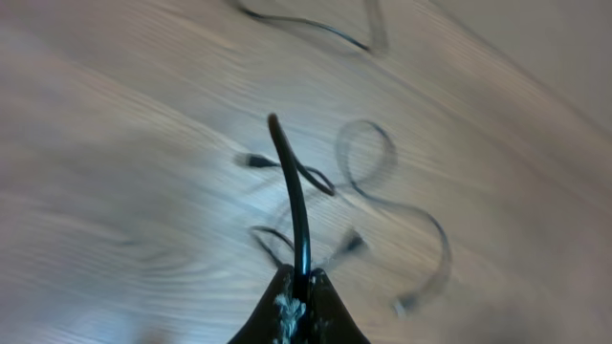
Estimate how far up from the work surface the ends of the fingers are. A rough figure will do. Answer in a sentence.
The tool tip's height over the work surface is 33cm.

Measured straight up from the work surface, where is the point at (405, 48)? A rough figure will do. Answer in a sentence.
Measured up from the work surface, the point at (405, 48) is at 0cm.

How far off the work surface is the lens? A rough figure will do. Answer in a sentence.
The camera is 42cm above the work surface.

